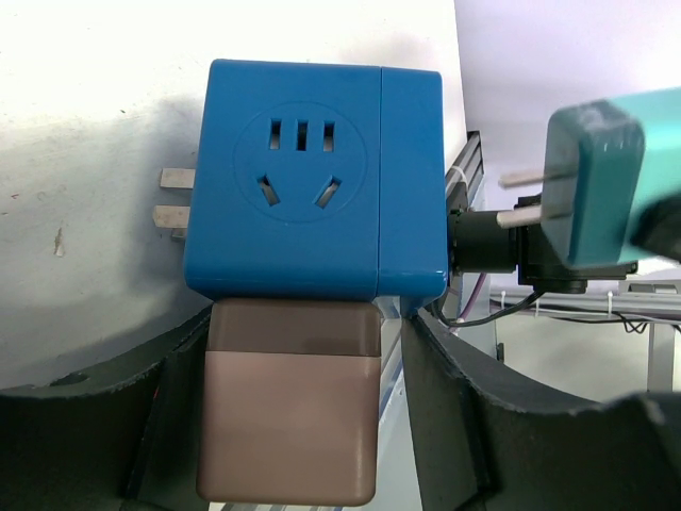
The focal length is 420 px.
If some code reports x(the teal charger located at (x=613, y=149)) > x(the blue cube socket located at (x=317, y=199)) for this photo, which way across the image, right or left, does its x-axis run? right
From the camera's view, to catch the teal charger before it topples sideways into the blue cube socket, put the support on its left or right side? left
